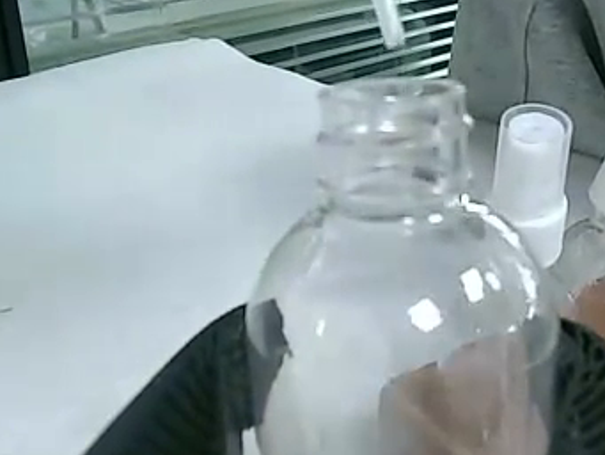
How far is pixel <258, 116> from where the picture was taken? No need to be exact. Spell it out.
Six hundred five millimetres.
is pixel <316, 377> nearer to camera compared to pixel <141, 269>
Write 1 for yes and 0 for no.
1
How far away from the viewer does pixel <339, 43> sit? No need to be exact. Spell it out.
Nine hundred fifty-seven millimetres.
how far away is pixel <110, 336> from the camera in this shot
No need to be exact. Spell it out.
Three hundred sixty-five millimetres.
